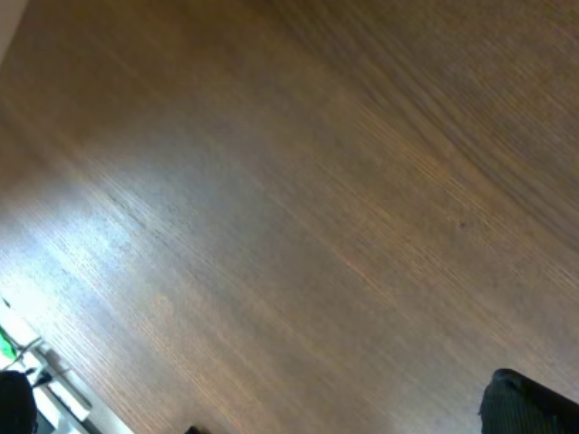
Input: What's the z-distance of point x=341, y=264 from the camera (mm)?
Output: 353
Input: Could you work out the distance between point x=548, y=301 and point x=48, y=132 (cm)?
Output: 43.1
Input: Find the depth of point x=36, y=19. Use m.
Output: 0.401
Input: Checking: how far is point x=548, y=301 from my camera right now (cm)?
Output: 31.4
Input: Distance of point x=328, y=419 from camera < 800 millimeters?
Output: Yes
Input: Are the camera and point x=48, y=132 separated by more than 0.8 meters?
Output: No
